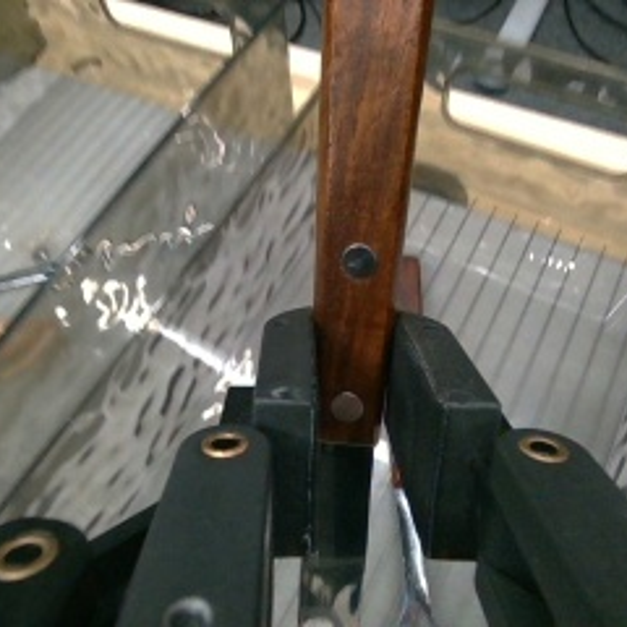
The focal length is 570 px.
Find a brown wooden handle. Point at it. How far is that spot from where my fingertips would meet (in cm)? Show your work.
Where the fingertips would meet: pixel (339, 347), depth ≈ 11.2 cm
Brown wooden handle: pixel (377, 30), depth ≈ 7.3 cm
Forward = object depth - fingertip depth = 7.3 - 11.2 = -3.9 cm
Right of the fingertips ≈ 0.2 cm
Down from the fingertips ≈ -4.3 cm
Total distance = √(forward² + right² + down²) = √((-3.9)² + 0.2² + (-4.3)²) = 5.8 cm
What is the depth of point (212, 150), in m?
0.232
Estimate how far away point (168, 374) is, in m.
0.194
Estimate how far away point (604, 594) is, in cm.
4.7
